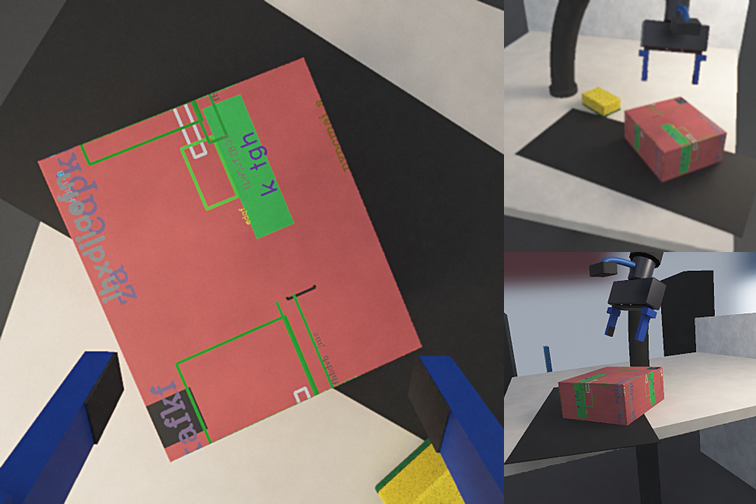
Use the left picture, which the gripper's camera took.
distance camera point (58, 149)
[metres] 0.284 m
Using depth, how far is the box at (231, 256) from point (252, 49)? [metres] 0.187 m
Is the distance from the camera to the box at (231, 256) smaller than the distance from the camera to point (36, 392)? Yes
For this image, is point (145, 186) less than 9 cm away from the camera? No
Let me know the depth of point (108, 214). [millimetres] 206 mm
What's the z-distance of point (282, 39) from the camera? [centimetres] 29.6 cm
